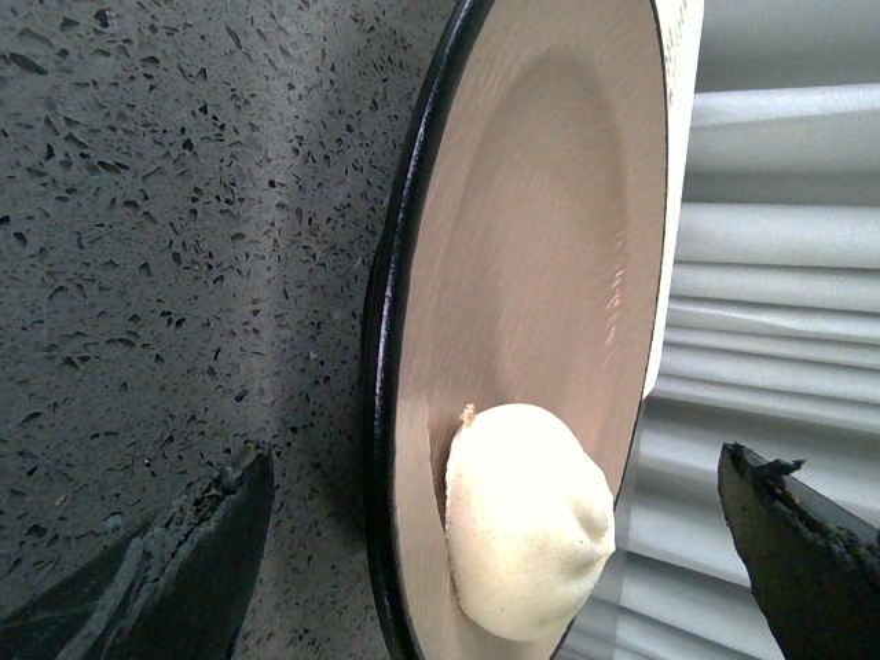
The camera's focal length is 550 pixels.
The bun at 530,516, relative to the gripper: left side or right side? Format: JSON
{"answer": "right"}

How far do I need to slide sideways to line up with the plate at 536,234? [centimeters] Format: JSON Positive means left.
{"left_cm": -2.7}

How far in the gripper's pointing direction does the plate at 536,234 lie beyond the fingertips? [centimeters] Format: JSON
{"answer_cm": 11.5}

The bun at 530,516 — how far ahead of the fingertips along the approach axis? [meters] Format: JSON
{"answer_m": 0.012}

